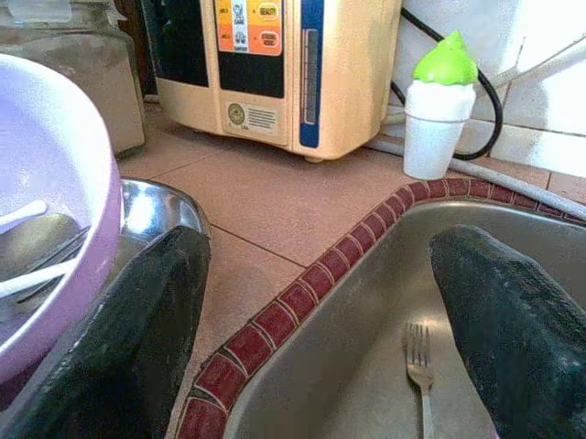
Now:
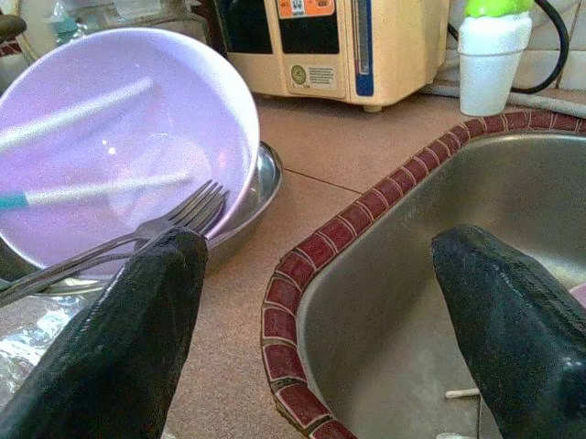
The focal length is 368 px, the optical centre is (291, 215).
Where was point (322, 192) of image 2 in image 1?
[258, 261]
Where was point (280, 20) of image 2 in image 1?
[219, 52]
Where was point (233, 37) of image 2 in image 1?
[163, 62]
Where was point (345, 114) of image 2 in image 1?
[285, 163]
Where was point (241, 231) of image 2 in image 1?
hidden
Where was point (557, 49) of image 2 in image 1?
[491, 121]
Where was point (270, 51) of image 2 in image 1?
[206, 84]
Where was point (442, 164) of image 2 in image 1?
[388, 230]
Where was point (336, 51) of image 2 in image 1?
[280, 95]
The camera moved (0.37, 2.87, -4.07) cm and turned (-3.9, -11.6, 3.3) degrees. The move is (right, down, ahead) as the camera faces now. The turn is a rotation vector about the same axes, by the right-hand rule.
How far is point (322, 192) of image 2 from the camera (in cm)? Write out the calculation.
Same point in image 1: (258, 261)
Lens distortion: small
With the camera's turn undone = (258, 261) rotated by (3.9, 11.6, -3.3) degrees = (335, 235)
Disparity in y = 235 − 192 = 43 px
Pixels from centre = 235 − 215 = 20 px
Depth = (focal length × move down − pixels from centre × move ahead) ÷ disparity = (368 × 2.87 − 20 × (-4.07)) ÷ 43 = (1056.16 − (-81.4)) ÷ 43 = 1137.56 ÷ 43 = 26.5 cm
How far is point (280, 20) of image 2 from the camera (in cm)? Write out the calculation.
Same point in image 1: (219, 52)
Lens distortion: small
With the camera's turn undone = (219, 52) rotated by (3.9, 11.6, -3.3) degrees = (283, 27)
Disparity in y = 27 − 20 = 7 px, too small to triangulate
Depth by eye ≈ 34.9 cm
